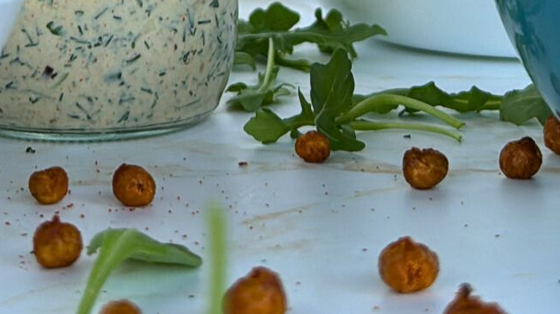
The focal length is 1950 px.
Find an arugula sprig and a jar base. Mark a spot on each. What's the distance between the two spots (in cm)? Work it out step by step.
Arugula sprig: at (339, 86), depth ≈ 47.8 cm
Jar base: at (85, 134), depth ≈ 48.7 cm
Offset across the image ≈ 6.4 cm
Depth offset = 48.7 - 47.8 = 0.9 cm
Straight-line distance = sqrt(offset across the image^2 + depth offset^2) = sqrt(6.4^2 + 0.9^2) = 6.5 cm
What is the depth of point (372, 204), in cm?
44.0
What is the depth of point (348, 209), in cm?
43.6
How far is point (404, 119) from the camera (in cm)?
51.8
